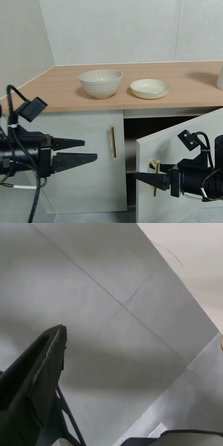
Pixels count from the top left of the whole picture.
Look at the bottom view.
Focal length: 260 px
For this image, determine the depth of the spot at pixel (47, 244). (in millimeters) 511
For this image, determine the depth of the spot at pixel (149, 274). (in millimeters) 598
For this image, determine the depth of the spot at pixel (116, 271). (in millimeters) 573
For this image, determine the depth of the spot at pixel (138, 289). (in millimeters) 612
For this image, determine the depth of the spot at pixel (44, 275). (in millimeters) 549
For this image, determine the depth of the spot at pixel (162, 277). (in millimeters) 609
